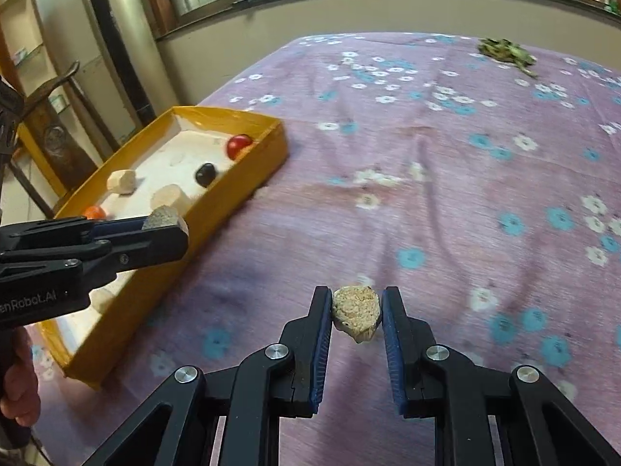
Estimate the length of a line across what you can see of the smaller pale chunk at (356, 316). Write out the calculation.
Actual size: about 2.4 cm
Opposite edges: (354, 285), (358, 343)
Apparent size = sqrt((358 - 354)^2 + (343 - 285)^2) = 58 px
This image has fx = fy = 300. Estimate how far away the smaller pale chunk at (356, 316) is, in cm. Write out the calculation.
Depth = focal length * actual size / apparent size = 300 * 2.4 / 58 = 12.4 cm
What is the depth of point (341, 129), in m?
0.327
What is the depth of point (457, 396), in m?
0.060
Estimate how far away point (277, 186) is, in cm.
26.8
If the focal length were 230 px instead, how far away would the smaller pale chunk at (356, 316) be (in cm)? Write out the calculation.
Depth = focal length * actual size / apparent size = 230 * 2.4 / 58 = 9.5 cm
